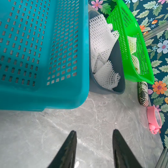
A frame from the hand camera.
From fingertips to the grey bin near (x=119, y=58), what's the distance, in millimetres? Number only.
316

